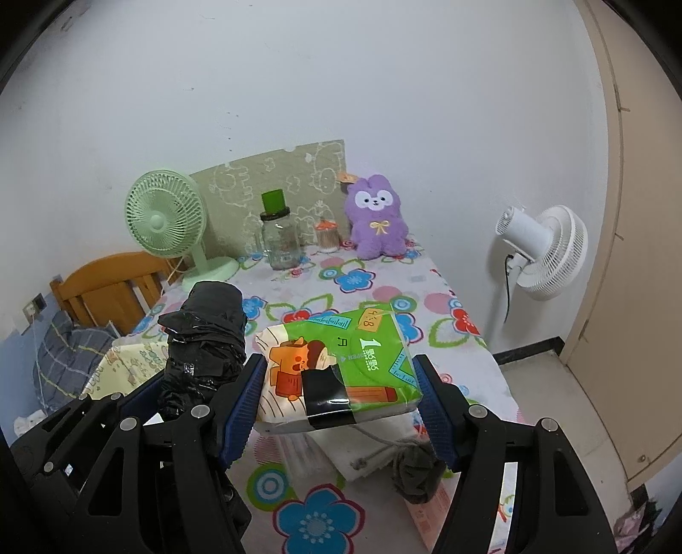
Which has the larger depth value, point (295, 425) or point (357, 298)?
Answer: Point (357, 298).
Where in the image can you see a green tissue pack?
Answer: (341, 367)
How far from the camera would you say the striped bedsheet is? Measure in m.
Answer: Striped bedsheet not found.
